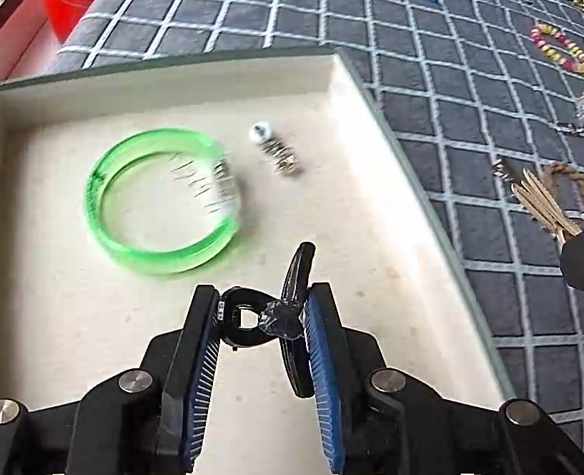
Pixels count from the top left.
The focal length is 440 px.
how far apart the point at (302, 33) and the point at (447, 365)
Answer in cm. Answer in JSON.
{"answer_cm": 24.6}
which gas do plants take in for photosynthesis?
Carbon dioxide.
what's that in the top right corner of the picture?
It's part of a string of colorful beads, mostly yellow and pink.
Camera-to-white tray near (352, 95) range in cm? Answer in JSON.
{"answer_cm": 23.4}
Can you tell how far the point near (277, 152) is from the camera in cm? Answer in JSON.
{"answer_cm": 23.6}
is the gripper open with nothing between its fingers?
No, it's holding something black.
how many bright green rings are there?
Just one.
